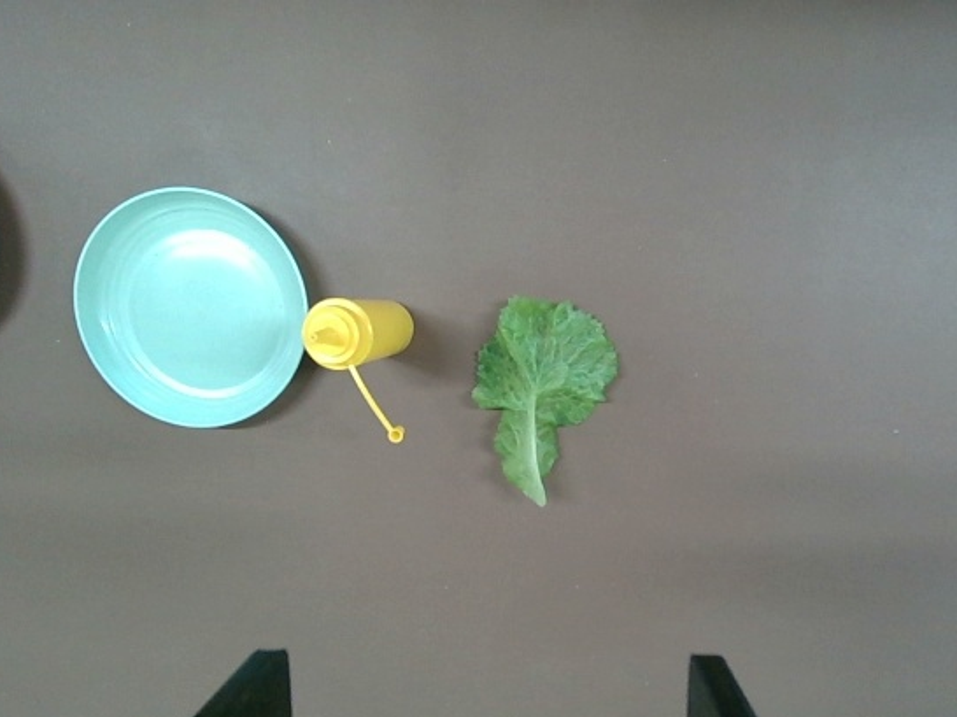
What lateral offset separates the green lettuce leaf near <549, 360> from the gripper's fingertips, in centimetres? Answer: 2.2 to the right
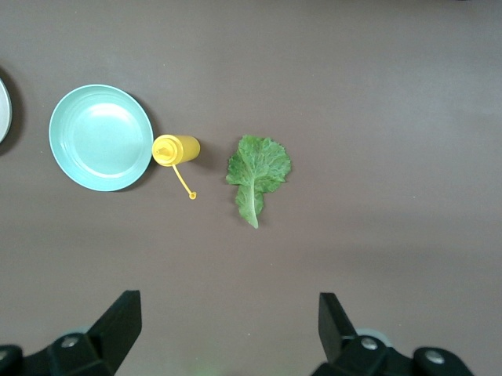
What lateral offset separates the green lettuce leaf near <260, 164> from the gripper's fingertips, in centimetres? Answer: 2.9 to the right
